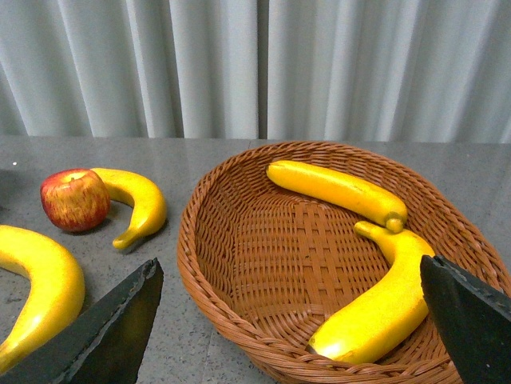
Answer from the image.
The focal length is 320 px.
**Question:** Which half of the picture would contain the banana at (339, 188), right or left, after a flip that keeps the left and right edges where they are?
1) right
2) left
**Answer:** 1) right

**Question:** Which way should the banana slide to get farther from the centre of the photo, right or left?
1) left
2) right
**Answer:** 2) right

